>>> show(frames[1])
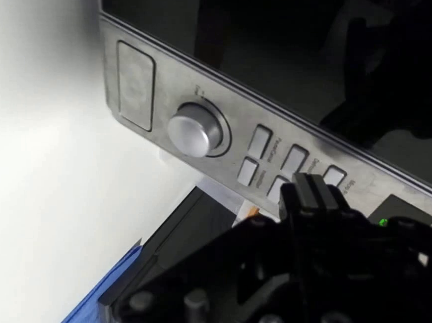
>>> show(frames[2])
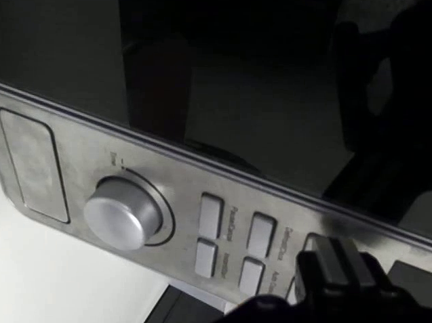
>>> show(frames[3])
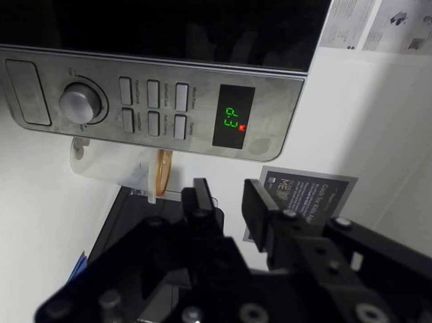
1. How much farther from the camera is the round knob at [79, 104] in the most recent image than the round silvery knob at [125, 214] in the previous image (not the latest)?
5.3 cm.
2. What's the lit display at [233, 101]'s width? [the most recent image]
2.4 cm.
